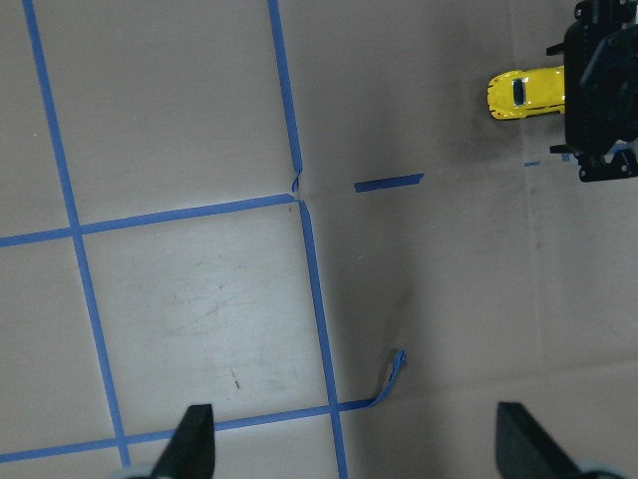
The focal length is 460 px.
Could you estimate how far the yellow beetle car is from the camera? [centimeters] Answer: 44.8 centimetres
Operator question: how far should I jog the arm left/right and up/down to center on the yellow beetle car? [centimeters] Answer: 18.0 centimetres right / 16.9 centimetres up
